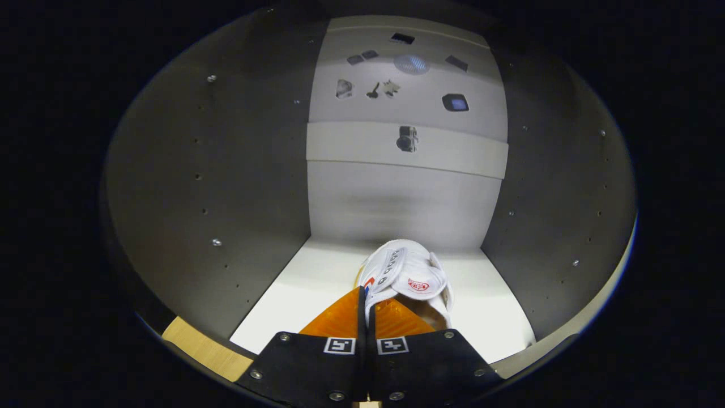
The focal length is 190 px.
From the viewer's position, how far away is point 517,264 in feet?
0.614

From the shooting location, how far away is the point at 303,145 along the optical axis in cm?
26.4

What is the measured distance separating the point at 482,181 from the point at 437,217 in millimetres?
105

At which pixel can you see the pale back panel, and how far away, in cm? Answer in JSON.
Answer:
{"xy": [396, 199], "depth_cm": 28.7}

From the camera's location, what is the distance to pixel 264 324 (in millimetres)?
147

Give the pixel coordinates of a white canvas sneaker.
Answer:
(409, 277)

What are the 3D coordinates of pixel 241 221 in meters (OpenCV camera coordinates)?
(-0.127, 0.012, 0.158)

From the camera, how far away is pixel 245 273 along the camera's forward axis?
0.524 feet

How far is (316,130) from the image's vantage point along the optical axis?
26.3 cm

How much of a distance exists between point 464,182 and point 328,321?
27.7 cm

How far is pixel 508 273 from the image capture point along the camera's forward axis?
204 mm

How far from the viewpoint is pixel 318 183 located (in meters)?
0.295

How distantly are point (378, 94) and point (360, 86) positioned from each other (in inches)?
1.37

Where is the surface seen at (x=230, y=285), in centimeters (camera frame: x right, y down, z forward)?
(-13.5, 8.4, 13.4)

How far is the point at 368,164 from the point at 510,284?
0.303 m

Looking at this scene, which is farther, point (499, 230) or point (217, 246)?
point (499, 230)

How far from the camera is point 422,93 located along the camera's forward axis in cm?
22.1

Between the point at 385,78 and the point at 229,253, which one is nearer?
the point at 229,253

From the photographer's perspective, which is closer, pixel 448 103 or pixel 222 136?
pixel 222 136

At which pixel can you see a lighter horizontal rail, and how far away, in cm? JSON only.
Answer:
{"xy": [453, 153], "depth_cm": 24.8}
